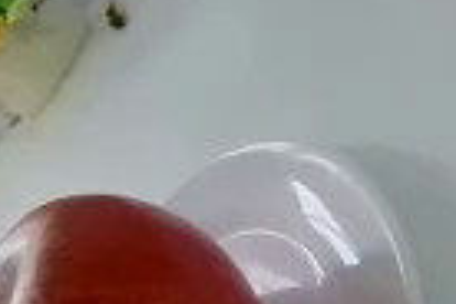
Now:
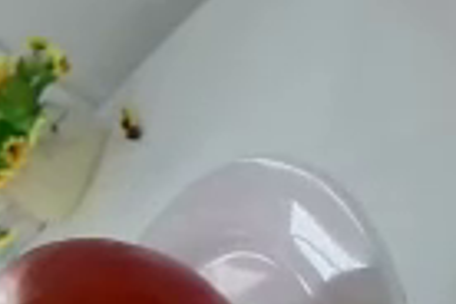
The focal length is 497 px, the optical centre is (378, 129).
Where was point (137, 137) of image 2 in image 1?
[121, 25]
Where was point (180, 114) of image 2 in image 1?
[171, 7]
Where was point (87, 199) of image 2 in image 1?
[63, 90]
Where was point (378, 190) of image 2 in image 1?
[380, 54]
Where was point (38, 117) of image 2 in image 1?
out of view
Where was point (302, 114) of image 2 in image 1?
out of view
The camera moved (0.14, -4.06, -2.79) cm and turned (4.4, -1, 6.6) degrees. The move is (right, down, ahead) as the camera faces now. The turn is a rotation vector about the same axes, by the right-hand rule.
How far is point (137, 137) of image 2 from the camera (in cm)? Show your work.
Same point in image 1: (121, 25)
Lens distortion: too large to triangulate
Depth ~ 44.0 cm
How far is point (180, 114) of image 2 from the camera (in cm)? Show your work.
Same point in image 1: (171, 7)
Lens distortion: too large to triangulate
Depth ~ 40.3 cm
